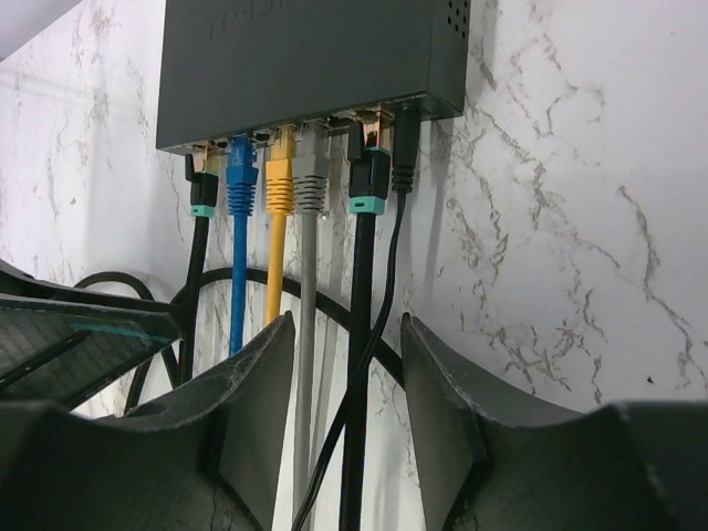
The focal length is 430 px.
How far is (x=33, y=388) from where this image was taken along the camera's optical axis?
6.87 inches

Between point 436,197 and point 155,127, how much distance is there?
214 mm

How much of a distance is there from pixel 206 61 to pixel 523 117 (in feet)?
0.471

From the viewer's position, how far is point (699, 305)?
10.3 cm

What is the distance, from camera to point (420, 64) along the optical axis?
0.125 meters

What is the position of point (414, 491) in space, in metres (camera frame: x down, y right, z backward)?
(0.079, 0.022, -0.151)

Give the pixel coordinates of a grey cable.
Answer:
(304,364)

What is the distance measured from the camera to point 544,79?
0.127 meters

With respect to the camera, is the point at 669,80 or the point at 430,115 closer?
the point at 669,80

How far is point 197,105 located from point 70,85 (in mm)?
269

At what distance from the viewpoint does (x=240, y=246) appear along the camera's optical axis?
0.195 m

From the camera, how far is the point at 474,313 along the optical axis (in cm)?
13.9

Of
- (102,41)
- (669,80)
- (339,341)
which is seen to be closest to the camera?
(669,80)

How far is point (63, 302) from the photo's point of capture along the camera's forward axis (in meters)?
0.182

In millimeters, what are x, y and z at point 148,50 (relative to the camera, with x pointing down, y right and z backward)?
(-145, -136, -287)

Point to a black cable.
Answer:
(361,332)

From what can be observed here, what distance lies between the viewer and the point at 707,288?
102 millimetres

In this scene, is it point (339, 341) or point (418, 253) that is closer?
point (418, 253)
